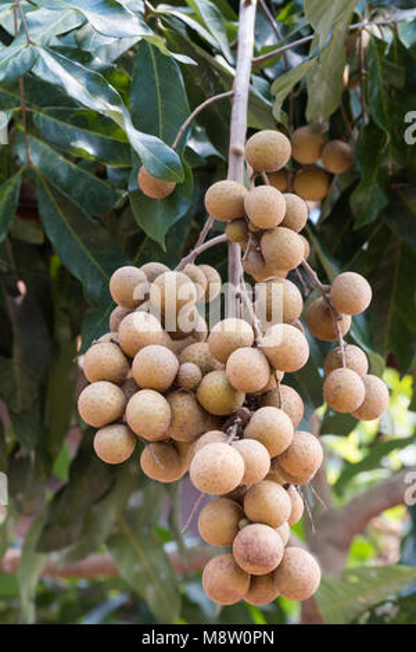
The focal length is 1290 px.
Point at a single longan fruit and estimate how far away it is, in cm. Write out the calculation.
Position in the image: (297, 575)
Edges: (297, 547), (297, 601)
Apparent size = 601 - 547 = 54 px
True size: about 2.5 cm
Depth = focal length * true size / apparent size = 1290 * 2.5 / 54 = 59.7 cm
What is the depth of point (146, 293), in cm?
67.0
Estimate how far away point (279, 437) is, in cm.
59.2
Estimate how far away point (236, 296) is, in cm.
63.5
